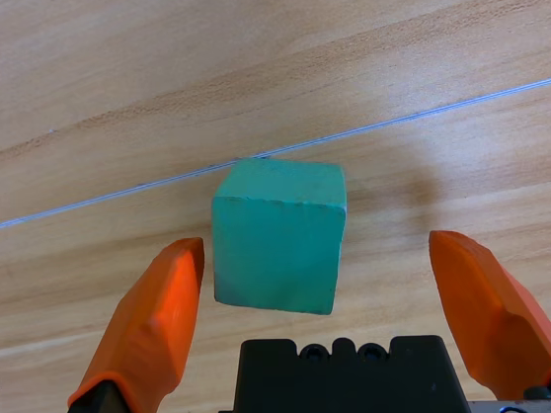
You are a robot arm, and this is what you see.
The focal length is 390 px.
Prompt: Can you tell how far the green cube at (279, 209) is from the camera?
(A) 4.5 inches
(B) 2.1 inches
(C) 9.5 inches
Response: (A)

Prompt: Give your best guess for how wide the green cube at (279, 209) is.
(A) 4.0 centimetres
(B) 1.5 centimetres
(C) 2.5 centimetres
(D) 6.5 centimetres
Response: (A)

